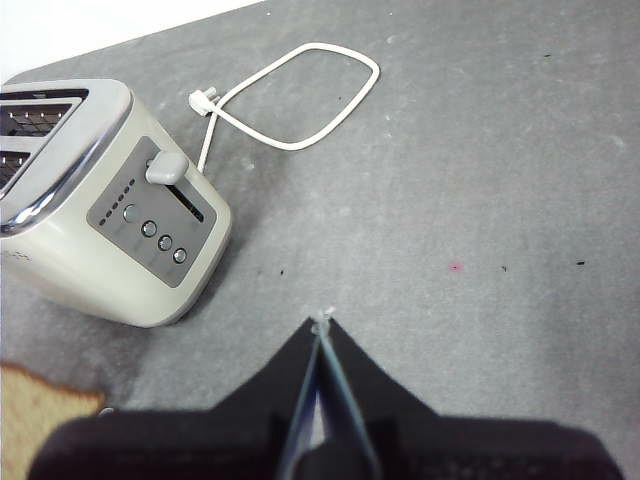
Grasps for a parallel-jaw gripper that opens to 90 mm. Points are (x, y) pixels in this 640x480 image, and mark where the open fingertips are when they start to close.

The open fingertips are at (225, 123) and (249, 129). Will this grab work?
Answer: No

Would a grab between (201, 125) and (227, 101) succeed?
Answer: Yes

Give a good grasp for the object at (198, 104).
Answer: [[229, 134], [247, 120]]

